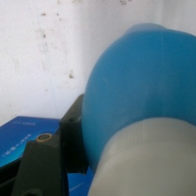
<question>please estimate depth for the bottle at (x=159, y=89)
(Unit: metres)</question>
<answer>0.066 metres</answer>
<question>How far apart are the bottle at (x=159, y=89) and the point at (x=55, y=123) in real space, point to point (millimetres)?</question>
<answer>299 millimetres</answer>
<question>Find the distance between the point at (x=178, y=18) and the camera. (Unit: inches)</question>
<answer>9.2 inches</answer>
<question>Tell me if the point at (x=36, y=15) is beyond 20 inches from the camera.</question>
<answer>no</answer>
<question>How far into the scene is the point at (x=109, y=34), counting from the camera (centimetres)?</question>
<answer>27.0 centimetres</answer>
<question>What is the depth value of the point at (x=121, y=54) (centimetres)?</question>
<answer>7.5 centimetres</answer>
